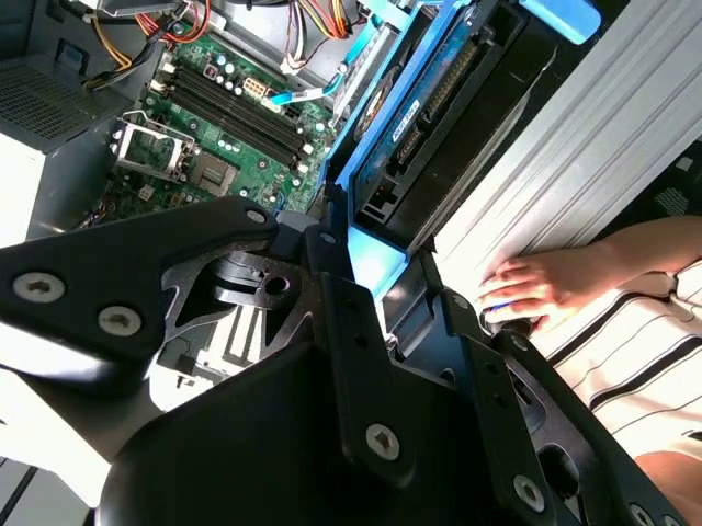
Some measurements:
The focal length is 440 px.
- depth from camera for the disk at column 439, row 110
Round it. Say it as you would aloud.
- Thirteen centimetres
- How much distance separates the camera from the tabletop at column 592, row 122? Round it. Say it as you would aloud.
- Forty-four centimetres
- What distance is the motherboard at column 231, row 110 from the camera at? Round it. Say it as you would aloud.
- Forty-one centimetres
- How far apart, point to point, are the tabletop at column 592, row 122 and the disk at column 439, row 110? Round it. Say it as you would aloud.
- Thirty-nine centimetres
